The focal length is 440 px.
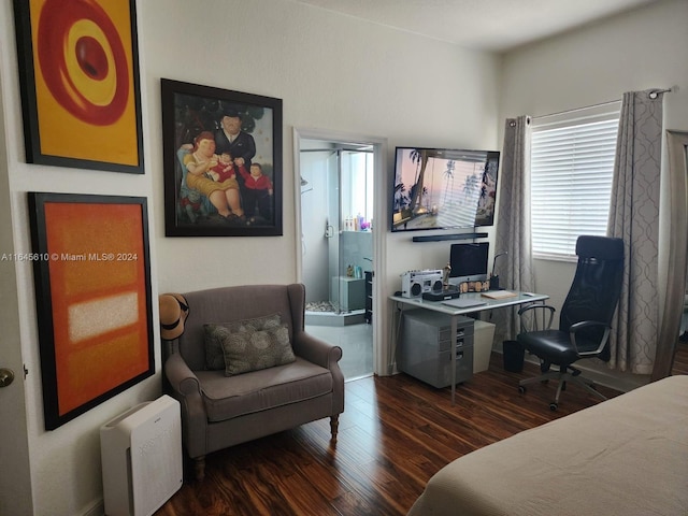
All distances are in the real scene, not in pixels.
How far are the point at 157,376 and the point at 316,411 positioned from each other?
98cm

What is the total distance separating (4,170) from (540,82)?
425 cm

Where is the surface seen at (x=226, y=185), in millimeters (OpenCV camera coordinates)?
(-821, -506, 3039)

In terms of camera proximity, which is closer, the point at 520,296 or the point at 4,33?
the point at 4,33

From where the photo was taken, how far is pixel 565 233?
4.05 meters

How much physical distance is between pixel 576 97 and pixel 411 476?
346 cm

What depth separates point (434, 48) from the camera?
13.3 ft

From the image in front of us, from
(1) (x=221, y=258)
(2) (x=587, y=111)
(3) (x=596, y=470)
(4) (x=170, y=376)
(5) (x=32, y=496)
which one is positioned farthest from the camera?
(2) (x=587, y=111)

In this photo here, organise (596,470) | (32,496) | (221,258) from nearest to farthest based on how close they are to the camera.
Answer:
(596,470) < (32,496) < (221,258)

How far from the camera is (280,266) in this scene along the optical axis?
3361 mm

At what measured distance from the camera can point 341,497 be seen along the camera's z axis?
2283 millimetres

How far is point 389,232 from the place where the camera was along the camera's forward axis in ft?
12.8

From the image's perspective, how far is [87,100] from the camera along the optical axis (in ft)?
6.54

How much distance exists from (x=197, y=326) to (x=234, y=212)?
83cm

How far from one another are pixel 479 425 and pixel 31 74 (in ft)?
10.5

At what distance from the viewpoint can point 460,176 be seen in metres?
4.14

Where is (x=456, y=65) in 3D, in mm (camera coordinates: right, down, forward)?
(1082, -1859, 4195)

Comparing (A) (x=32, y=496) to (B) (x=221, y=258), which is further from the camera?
(B) (x=221, y=258)

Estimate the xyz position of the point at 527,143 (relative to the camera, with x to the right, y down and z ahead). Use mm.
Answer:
(1774, -1108, 4215)

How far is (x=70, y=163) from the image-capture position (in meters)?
1.89

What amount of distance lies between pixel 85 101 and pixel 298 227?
170 centimetres

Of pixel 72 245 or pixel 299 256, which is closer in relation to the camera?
pixel 72 245

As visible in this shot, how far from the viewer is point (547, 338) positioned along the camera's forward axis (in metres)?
3.53
